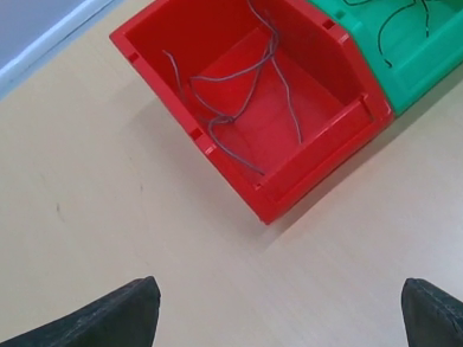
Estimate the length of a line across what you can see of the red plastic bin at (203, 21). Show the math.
Real size ~ 11.8 cm
Edge pixels: (187, 132), (325, 16)
Size in pixels = sqrt((325 - 187)**2 + (132 - 16)**2) = 180 px
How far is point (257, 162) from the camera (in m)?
0.36
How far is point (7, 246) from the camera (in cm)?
39.8
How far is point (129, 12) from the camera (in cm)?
46.2
